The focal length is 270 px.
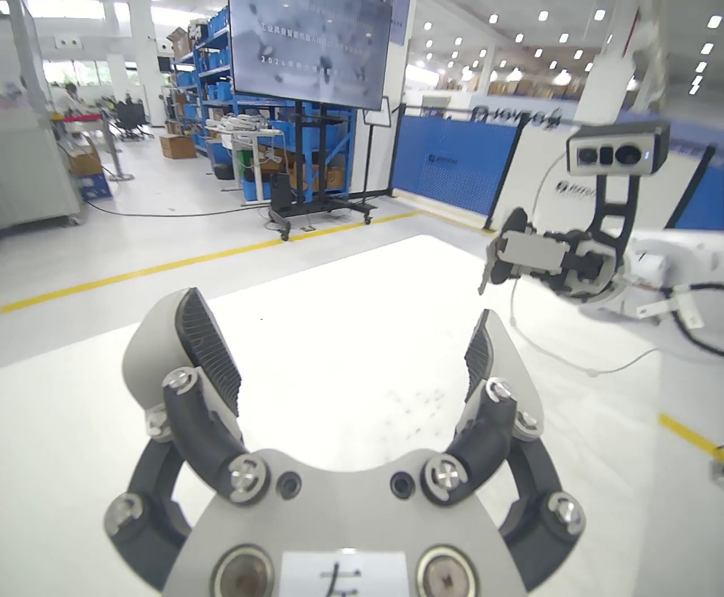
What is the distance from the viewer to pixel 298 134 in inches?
90.72

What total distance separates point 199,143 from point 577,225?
6437 millimetres

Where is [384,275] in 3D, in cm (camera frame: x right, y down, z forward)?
(7.1, -5.0, 57.5)

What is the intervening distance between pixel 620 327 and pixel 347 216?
2.742 m

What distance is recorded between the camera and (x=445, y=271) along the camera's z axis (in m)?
0.629

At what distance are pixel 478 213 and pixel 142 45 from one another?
7075mm

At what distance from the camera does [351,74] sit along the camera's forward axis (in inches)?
87.52

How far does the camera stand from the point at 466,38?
532.1cm

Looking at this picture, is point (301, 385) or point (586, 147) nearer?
point (586, 147)

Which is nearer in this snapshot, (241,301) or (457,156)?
(241,301)

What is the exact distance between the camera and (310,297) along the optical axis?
482 millimetres

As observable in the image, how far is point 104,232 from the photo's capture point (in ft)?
7.063

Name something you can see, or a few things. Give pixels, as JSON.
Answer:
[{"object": "key", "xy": [486, 278]}]

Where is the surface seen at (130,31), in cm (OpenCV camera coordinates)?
(-430.5, -521.6, 462.3)

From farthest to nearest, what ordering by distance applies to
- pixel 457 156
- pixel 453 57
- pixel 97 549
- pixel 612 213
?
pixel 453 57, pixel 457 156, pixel 612 213, pixel 97 549

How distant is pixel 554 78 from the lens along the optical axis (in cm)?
502.6

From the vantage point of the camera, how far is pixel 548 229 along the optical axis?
8.755 ft

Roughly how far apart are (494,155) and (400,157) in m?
1.224
